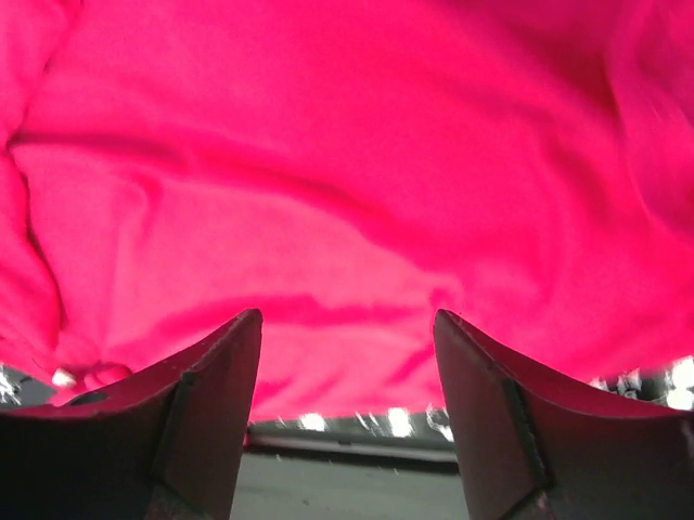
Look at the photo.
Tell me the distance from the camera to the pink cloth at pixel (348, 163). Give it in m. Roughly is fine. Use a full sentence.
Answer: The range from the camera to the pink cloth at pixel (348, 163) is 0.22 m.
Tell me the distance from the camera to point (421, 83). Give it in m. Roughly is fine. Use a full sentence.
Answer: The range from the camera to point (421, 83) is 0.19 m.
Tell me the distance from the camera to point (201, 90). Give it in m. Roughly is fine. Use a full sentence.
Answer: The range from the camera to point (201, 90) is 0.22 m.
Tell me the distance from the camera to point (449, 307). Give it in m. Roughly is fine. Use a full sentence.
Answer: The range from the camera to point (449, 307) is 0.25 m.
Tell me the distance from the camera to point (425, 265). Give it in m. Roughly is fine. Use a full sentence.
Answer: The range from the camera to point (425, 265) is 0.24 m.
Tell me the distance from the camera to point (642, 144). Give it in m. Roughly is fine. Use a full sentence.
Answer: The range from the camera to point (642, 144) is 0.18 m.
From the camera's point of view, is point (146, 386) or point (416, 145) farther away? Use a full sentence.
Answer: As for point (416, 145) and point (146, 386), the farther away is point (416, 145).
